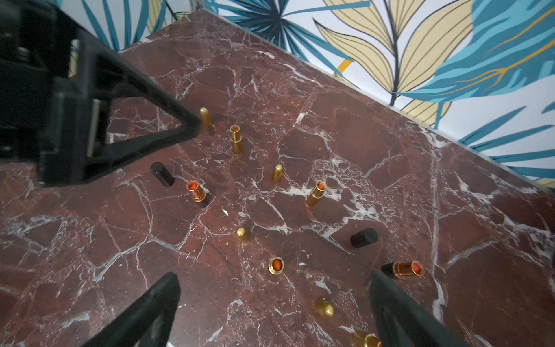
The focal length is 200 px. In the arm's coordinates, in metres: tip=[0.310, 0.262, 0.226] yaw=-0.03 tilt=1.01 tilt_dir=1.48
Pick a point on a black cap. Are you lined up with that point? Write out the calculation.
Black cap: pixel (162, 173)
Going straight down, the gripper lands at: (259, 293)
Error right in the picture ≈ -0.160 m
Error up in the picture ≈ 0.149 m
Picture right, in the arm's axes = (cos(yaw), sin(yaw)) = (cos(-0.03), sin(-0.03)) = (1.000, -0.030)
Picture up, in the arm's axes = (-sin(yaw), cos(yaw)) = (0.030, 1.000)
Move = error right * picture right + error up * picture up = -0.160 * (1.000, -0.030) + 0.149 * (0.030, 1.000) = (-0.156, 0.154) m
Target = tip + move = (0.310, 0.262) + (-0.156, 0.154) = (0.154, 0.416) m
Length of the move = sqrt((-0.156)^2 + 0.154^2) = 0.219 m
Lined up (within 0.02 m)? 0.219 >= 0.02, so no
